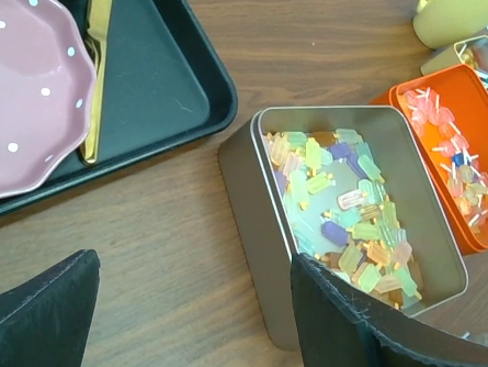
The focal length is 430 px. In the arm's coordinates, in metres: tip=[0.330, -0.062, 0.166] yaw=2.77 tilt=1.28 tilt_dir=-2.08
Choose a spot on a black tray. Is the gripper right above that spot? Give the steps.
Black tray: pixel (170, 96)
Spot straight below the gripper: (99, 313)
Error right in the image ≈ 0.038 m
Error up in the image ≈ 0.178 m
Image right, in the arm's axes = (cos(yaw), sin(yaw)) = (cos(2.77), sin(2.77)) = (-0.932, 0.363)
Image up, in the arm's axes = (-sin(yaw), cos(yaw)) = (-0.363, -0.932)
Move = error right × image right + error up × image up = 0.038 × (-0.932, 0.363) + 0.178 × (-0.363, -0.932) = (-0.100, -0.152) m
Goal = tip + move = (0.330, -0.062) + (-0.100, -0.152) = (0.230, -0.214) m
Length of the move = √((-0.100)² + (-0.152)²) = 0.182 m
Lined up (within 0.02 m)? 0.182 ≥ 0.02, so no
